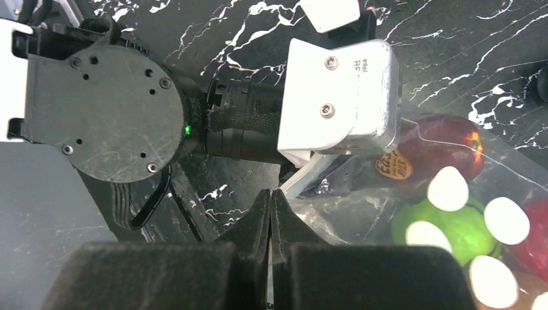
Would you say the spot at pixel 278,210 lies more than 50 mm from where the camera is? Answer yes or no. yes
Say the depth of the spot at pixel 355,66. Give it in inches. Roughly 4.2 in.
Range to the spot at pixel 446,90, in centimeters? Roughly 27.5 cm from the viewpoint.
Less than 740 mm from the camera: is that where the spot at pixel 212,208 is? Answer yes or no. yes
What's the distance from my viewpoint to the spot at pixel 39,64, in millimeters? It's about 117 mm away.
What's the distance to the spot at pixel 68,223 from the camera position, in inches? Looks like 16.6 in.
